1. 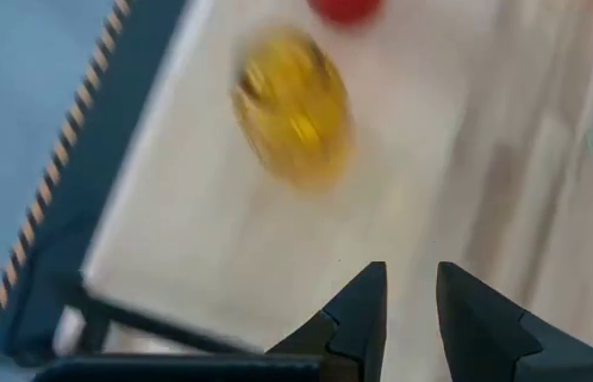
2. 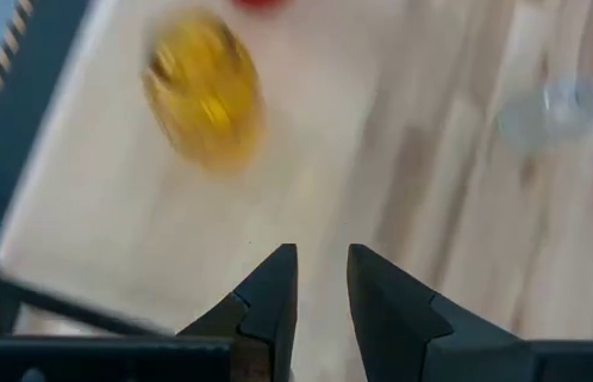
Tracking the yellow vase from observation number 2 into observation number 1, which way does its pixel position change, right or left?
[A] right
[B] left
[A]
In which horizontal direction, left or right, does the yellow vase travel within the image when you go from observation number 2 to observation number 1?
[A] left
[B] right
[B]
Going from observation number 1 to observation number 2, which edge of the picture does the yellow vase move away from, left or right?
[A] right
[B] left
[A]
